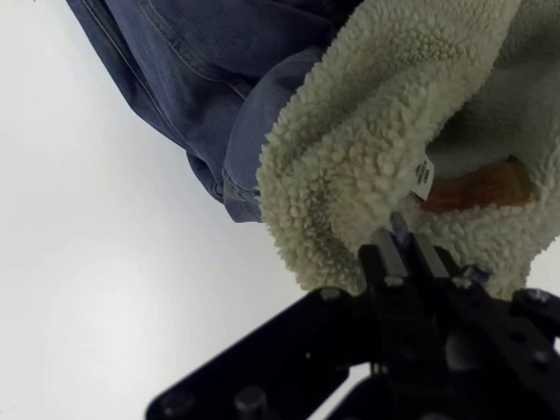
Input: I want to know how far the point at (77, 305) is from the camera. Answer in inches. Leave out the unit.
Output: 26.1
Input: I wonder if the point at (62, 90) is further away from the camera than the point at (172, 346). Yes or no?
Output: No
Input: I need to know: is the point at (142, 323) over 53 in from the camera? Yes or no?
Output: No
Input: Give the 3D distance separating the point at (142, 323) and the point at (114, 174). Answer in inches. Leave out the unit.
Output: 8.7
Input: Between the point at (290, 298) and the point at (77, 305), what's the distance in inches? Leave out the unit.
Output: 12.2
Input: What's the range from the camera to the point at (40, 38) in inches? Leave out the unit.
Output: 20.8
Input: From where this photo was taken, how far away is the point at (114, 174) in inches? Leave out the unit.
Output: 22.6
